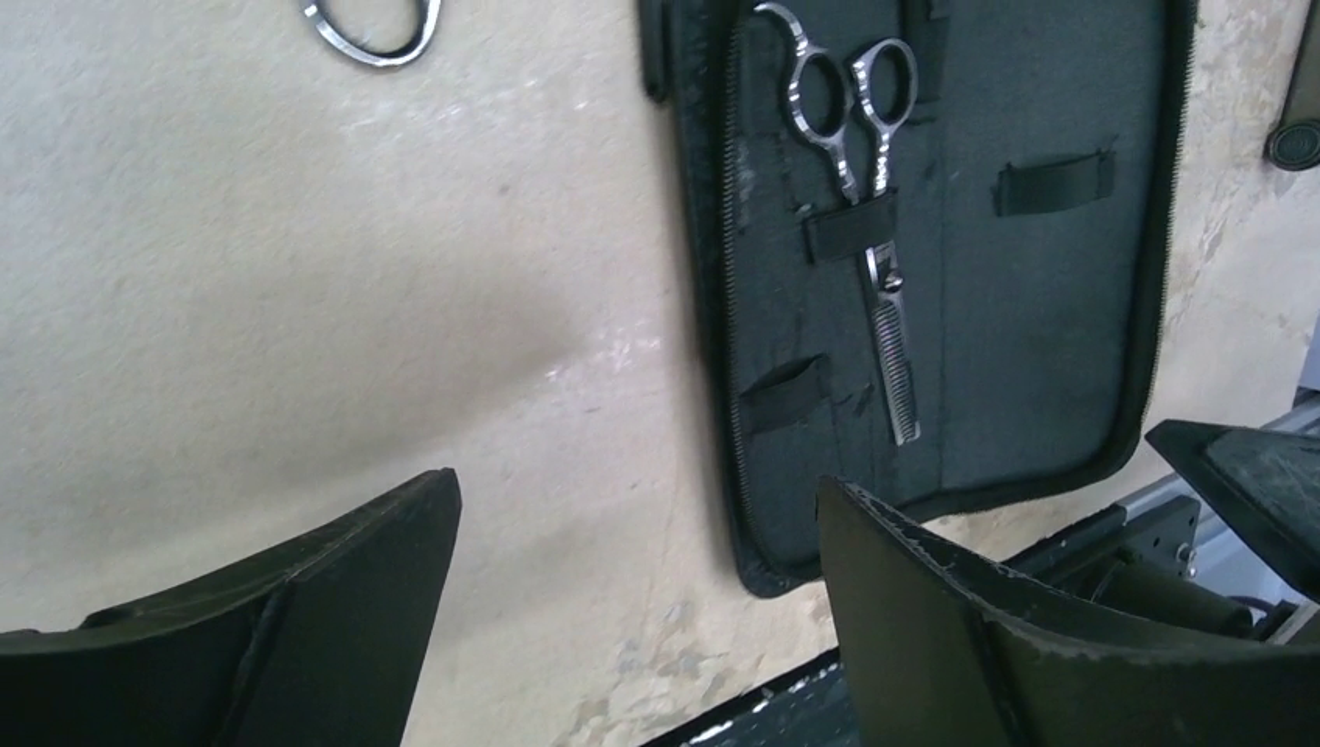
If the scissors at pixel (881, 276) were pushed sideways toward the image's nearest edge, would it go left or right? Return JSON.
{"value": "right"}

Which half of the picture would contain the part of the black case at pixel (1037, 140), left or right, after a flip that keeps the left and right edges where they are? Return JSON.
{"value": "right"}

